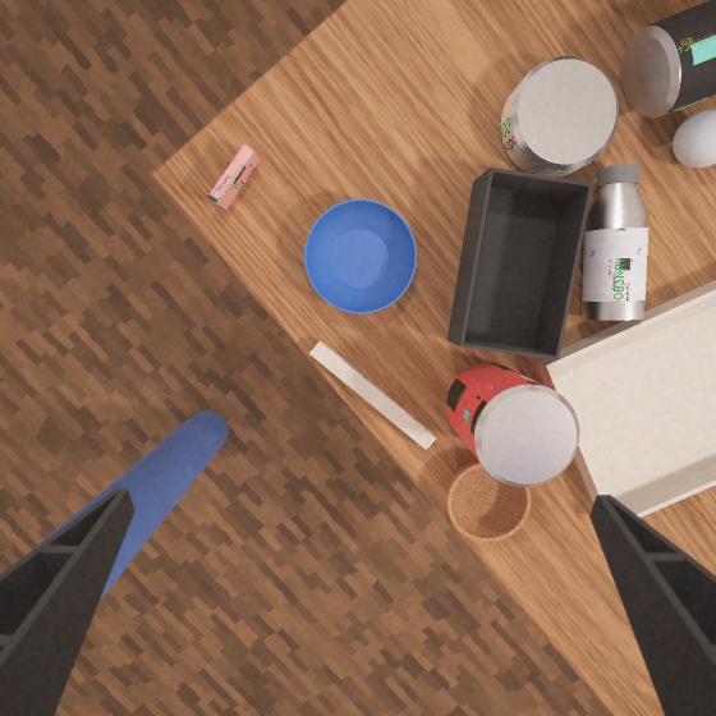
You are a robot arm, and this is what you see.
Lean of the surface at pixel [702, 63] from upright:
69°
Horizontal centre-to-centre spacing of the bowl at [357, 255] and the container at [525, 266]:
126 mm
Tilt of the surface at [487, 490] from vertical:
90°
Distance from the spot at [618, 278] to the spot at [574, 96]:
144 mm
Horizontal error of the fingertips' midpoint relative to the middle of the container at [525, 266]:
148 mm
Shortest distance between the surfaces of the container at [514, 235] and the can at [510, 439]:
14 mm
